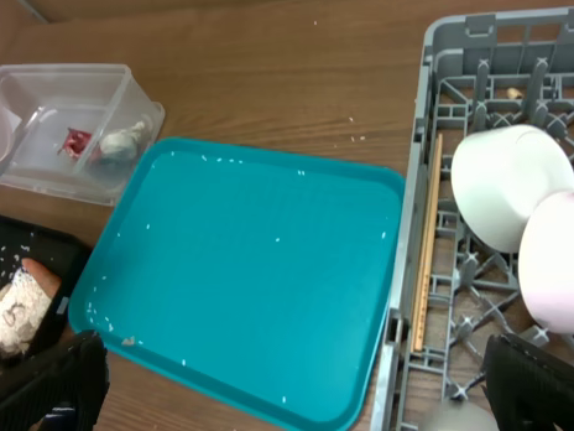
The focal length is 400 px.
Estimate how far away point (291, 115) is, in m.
0.581
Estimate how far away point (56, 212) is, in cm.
64.8
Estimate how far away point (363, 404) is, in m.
0.390
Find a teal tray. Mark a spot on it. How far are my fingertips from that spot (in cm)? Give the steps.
Where the fingertips would meet: pixel (295, 353), depth ≈ 9.5 cm
Teal tray: pixel (234, 280), depth ≈ 49.3 cm
Forward = object depth - fingertip depth = 49.3 - 9.5 = 39.8 cm
Right of the fingertips ≈ -7.5 cm
Down from the fingertips ≈ 5.7 cm
Total distance = √(forward² + right² + down²) = √(39.8² + (-7.5)² + 5.7²) = 40.9 cm
